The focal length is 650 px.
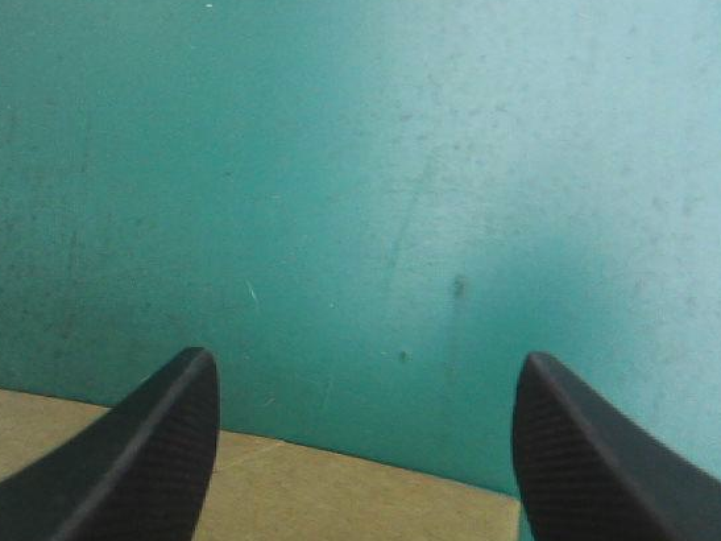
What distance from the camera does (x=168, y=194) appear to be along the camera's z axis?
312 mm

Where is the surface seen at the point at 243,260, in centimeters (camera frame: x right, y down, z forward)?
(-5.4, -0.5, 30.2)

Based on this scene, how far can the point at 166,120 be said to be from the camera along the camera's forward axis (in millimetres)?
310

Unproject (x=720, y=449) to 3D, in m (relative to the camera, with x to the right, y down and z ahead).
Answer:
(0.134, 0.066, 0.251)

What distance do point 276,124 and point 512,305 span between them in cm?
13.2

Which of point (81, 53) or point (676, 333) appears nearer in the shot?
point (676, 333)

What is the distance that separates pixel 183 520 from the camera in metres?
0.106

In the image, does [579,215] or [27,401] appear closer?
[579,215]

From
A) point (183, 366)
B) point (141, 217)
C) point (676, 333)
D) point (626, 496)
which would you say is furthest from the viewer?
point (141, 217)

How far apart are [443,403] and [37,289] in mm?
212

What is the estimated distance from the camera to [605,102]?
0.254 metres

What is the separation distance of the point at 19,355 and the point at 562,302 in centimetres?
26.9

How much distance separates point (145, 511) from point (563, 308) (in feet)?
0.680

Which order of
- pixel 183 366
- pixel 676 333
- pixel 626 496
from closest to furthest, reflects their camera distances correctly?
pixel 626 496 → pixel 183 366 → pixel 676 333

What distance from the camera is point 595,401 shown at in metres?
0.101

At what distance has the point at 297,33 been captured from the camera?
0.289 meters

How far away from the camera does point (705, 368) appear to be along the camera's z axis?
0.250 meters

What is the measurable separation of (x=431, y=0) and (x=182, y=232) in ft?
0.510

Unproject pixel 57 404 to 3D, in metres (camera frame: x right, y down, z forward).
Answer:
(-0.148, 0.065, 0.326)

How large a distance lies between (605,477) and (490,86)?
0.210 meters

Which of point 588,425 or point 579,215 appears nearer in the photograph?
point 588,425

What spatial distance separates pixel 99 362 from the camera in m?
0.327

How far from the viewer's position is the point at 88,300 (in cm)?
32.7
